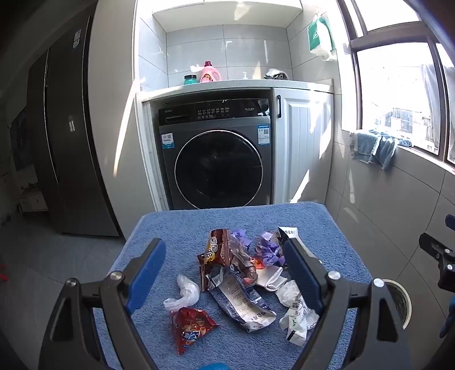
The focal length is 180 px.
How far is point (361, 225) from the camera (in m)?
0.719
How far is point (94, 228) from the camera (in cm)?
109.2
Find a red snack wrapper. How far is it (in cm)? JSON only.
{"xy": [192, 324], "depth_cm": 18.4}
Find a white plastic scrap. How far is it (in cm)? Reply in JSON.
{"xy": [188, 288], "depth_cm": 26.3}
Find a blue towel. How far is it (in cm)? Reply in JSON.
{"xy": [184, 230], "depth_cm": 46.3}
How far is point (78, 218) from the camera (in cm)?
105.1
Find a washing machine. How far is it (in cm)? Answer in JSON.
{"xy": [217, 145], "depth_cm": 86.9}
